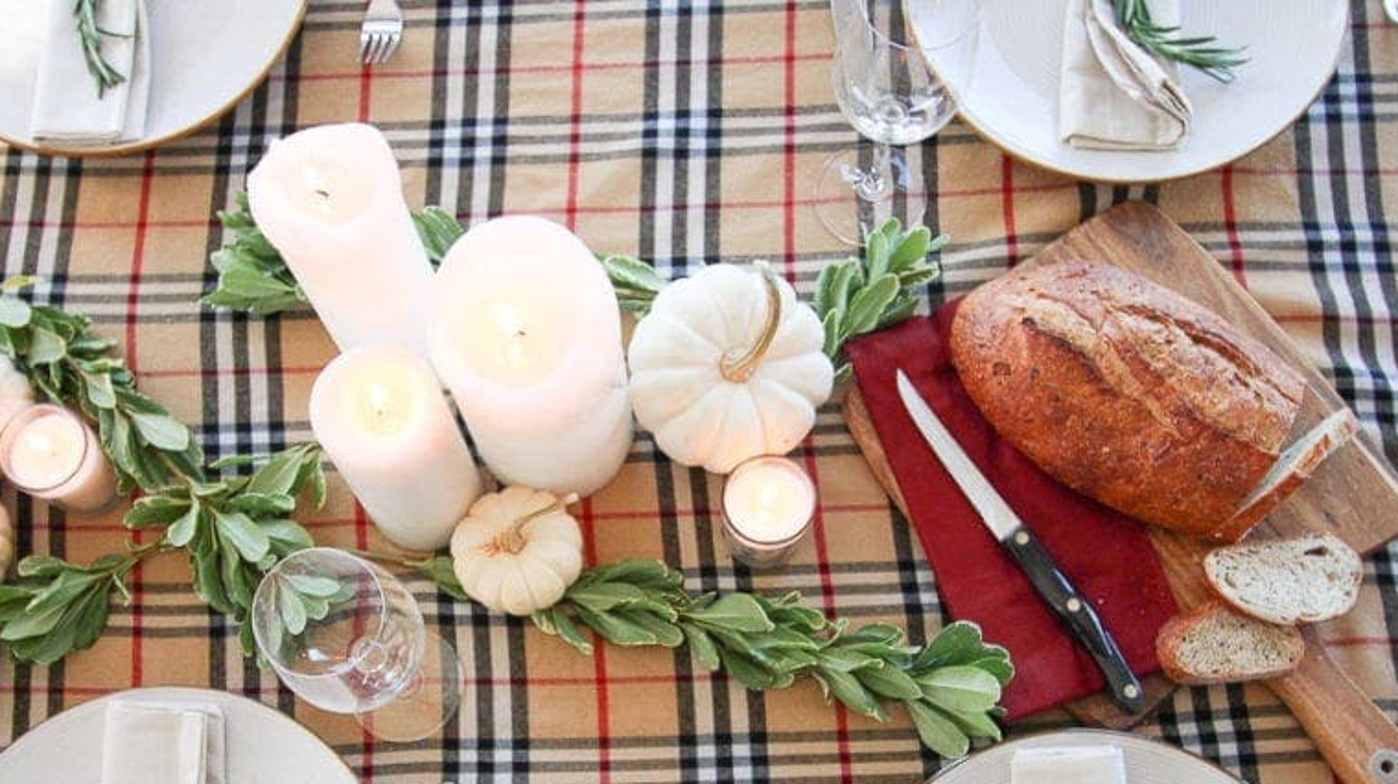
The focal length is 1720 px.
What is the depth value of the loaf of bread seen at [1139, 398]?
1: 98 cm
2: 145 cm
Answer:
1
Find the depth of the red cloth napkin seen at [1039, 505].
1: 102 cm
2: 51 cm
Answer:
1
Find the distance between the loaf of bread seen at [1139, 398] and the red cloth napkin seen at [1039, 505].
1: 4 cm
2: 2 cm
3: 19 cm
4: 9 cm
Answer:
4
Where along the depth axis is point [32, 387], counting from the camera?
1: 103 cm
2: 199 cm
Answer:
1
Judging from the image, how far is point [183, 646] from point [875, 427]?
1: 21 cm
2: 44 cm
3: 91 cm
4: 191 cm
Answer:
2
